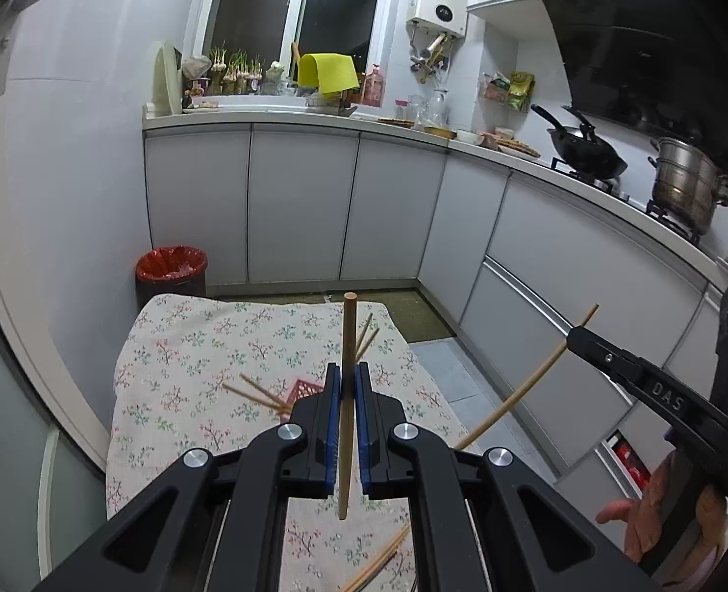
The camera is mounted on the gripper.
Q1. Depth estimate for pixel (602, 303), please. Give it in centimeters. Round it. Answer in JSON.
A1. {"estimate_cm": 61}

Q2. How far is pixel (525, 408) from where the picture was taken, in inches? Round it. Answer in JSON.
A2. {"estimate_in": 34}

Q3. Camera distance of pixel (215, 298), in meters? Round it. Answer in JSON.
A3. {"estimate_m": 1.20}

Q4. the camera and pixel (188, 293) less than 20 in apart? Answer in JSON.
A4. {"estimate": false}

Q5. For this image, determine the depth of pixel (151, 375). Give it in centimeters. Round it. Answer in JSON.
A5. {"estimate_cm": 45}

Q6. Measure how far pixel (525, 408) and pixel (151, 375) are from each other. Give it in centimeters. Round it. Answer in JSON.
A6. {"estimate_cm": 107}

